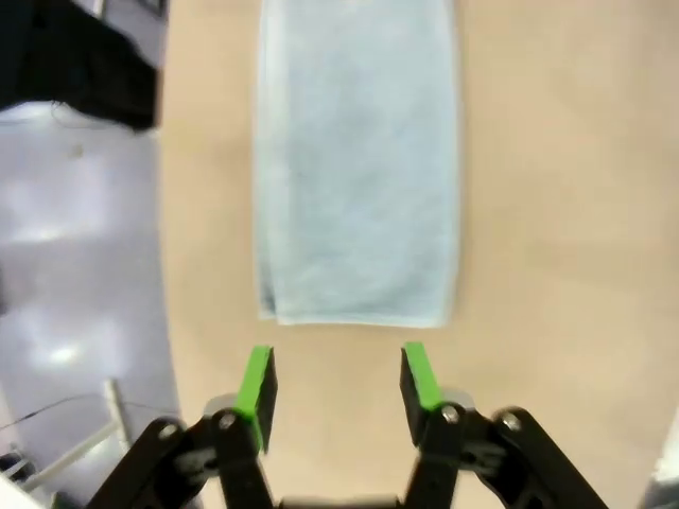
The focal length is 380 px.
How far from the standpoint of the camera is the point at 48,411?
76.44 inches

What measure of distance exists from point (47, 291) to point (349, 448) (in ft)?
7.02

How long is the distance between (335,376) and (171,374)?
1443 millimetres

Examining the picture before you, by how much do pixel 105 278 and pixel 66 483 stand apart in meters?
1.93

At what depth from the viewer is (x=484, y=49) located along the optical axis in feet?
0.93

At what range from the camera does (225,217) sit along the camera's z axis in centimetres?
37.2

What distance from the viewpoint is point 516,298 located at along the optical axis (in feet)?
1.04

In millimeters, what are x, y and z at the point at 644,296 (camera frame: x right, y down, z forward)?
(294, 33, 284)

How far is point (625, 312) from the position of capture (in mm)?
292

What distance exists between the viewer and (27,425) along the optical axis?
208.1 cm

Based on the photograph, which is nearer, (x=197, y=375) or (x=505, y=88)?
(x=505, y=88)

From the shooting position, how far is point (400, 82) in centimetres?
30.6

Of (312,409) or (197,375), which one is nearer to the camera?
(312,409)

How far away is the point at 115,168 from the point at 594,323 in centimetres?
175.1

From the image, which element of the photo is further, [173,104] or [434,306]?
[173,104]

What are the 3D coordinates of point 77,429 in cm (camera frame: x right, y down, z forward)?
(-163.9, 106.0, 186.5)

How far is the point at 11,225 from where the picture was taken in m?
1.78
